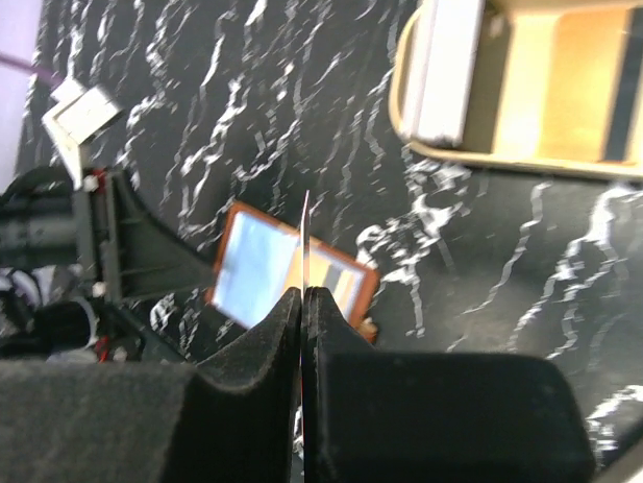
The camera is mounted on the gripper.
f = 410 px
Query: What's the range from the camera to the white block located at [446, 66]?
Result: About 22.8 centimeters.
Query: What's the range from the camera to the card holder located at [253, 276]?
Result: About 37.0 centimeters.
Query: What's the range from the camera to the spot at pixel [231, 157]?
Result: About 39.1 centimeters.
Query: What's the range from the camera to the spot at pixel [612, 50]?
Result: About 23.3 centimeters.
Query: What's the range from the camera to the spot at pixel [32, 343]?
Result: About 42.3 centimeters.
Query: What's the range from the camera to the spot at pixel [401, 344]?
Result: About 30.9 centimeters.
